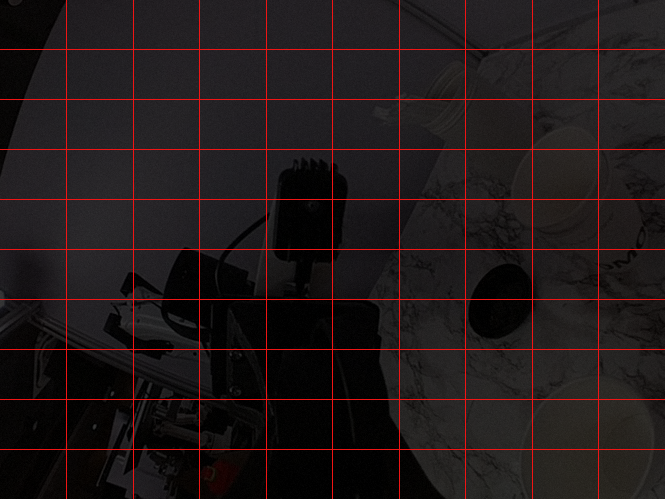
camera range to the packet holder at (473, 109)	38 centimeters
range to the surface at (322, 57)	68 centimeters
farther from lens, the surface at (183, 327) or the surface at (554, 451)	the surface at (183, 327)
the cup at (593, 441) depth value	19 centimeters
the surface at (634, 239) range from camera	22 centimeters
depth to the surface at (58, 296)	69 centimeters
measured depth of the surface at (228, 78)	66 centimeters
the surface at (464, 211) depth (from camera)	55 centimeters
